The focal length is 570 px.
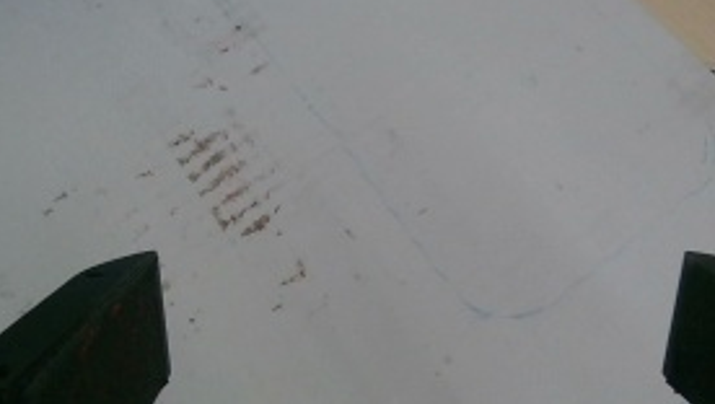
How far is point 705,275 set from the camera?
86 millimetres

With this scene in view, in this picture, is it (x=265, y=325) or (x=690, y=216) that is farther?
(x=690, y=216)

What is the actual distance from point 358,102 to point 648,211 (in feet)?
0.545

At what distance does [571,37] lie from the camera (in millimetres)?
338

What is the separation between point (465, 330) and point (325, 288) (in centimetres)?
7.1

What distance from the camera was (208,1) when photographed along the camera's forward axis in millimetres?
346

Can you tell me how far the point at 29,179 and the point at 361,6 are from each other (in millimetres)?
210

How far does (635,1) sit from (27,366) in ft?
1.256

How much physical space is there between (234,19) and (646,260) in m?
0.266

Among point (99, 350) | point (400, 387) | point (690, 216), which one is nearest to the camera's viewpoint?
point (99, 350)

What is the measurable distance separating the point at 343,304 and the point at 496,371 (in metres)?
0.080

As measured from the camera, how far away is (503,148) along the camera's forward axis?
1.012 ft

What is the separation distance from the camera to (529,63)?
0.331 m

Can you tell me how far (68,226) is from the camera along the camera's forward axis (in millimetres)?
290

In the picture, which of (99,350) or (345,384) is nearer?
(99,350)

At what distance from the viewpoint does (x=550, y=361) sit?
26.3 centimetres

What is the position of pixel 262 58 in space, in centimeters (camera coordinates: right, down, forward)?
(-5.4, -8.2, 33.0)

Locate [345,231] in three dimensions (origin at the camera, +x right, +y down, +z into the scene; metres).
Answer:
(-0.006, 0.016, 0.289)

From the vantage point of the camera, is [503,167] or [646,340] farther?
[503,167]

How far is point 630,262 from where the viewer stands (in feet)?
0.929

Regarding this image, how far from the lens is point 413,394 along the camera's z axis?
25.7 centimetres

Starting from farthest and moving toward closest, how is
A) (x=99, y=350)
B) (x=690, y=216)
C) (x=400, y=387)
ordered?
(x=690, y=216) → (x=400, y=387) → (x=99, y=350)

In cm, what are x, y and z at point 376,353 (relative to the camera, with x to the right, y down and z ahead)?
(0.9, 7.2, 26.5)
